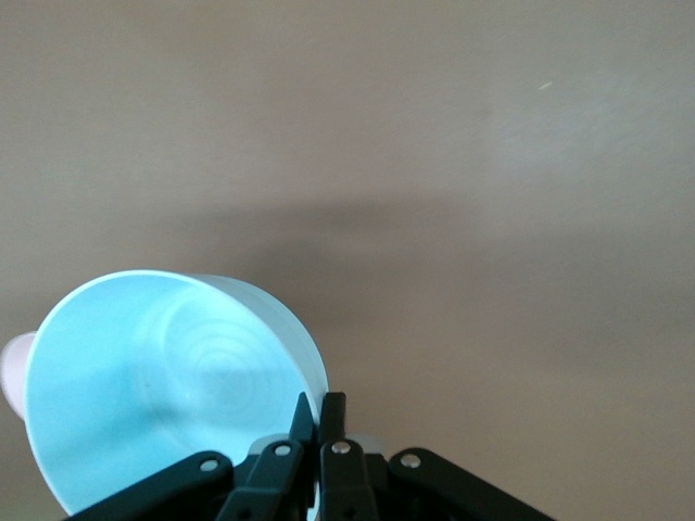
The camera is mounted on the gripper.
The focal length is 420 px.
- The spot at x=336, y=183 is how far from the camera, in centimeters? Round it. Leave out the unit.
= 39
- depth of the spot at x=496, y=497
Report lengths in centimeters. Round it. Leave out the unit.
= 9
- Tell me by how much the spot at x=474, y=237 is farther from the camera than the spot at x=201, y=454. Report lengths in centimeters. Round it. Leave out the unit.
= 26
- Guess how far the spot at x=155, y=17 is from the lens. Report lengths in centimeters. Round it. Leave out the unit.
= 40
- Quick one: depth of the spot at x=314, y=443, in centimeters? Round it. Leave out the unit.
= 13
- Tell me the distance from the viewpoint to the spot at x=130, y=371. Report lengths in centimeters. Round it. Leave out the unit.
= 18
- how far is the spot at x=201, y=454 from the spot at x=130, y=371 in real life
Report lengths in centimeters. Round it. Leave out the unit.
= 9
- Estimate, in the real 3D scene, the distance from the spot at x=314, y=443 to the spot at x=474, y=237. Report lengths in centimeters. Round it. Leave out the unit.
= 28
